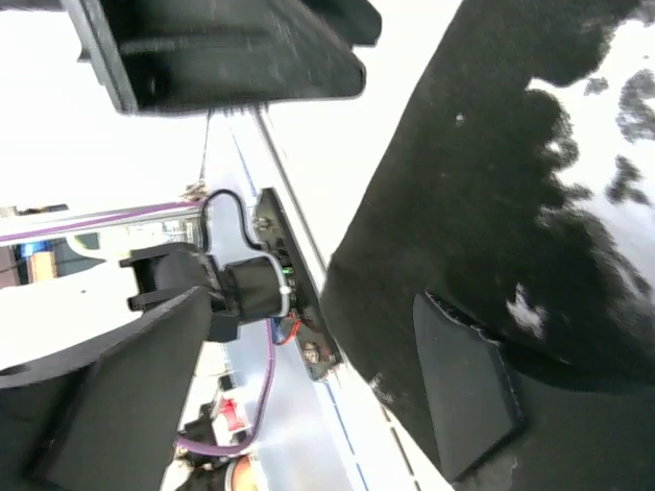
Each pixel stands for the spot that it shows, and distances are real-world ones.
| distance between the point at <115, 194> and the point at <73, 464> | 26.8 inches |
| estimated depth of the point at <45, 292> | 12.2 inches |
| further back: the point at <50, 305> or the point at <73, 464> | the point at <50, 305> |
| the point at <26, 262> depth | 64.5 inches |
